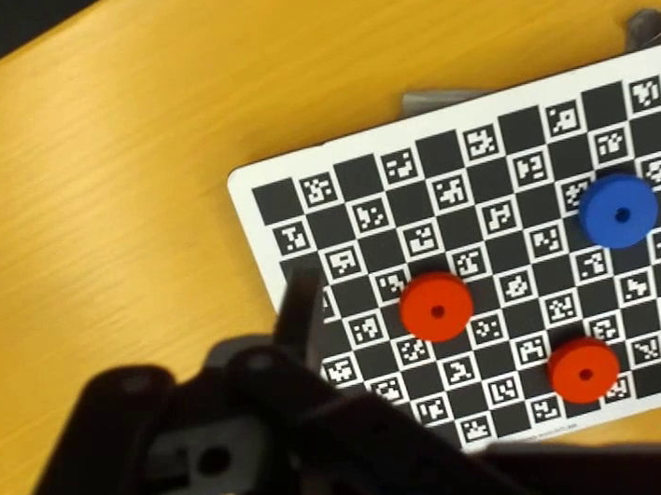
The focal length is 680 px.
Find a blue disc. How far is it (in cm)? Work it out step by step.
Location: (620, 207)
Endpoints: (580, 211), (657, 211)
Apparent size = 657 - 580 = 77 px
Actual size: about 3.8 cm
Depth = focal length * actual size / apparent size = 680 * 3.8 / 77 = 33.6 cm
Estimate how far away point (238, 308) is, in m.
0.360
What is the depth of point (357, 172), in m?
0.323
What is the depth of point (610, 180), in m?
0.326
